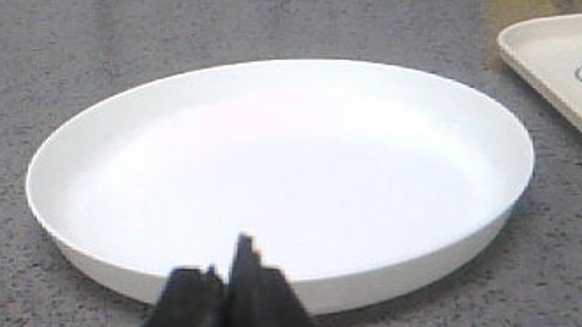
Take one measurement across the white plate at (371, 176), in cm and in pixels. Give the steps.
True size ≈ 17.3 cm
Edges: (27, 186), (524, 186)
Size in pixels = 524 - 27 = 497 px
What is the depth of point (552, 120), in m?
0.38
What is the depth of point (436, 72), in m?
0.45
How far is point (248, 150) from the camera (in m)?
0.37
